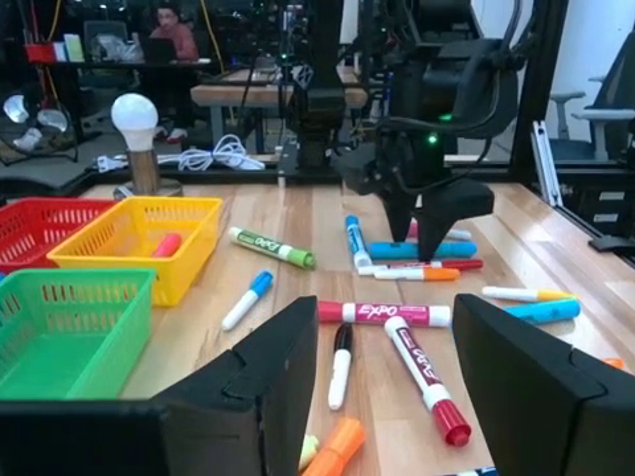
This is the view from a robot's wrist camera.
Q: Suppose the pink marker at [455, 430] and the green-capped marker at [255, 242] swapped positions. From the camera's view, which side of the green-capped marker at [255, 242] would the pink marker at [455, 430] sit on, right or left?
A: Left
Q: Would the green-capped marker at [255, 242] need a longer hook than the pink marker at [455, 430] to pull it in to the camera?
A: Yes
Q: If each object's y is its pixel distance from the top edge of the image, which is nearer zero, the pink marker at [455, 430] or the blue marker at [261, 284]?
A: The blue marker
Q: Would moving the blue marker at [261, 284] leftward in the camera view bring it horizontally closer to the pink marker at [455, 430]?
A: No
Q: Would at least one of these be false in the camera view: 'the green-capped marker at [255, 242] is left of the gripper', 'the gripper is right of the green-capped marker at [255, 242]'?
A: No
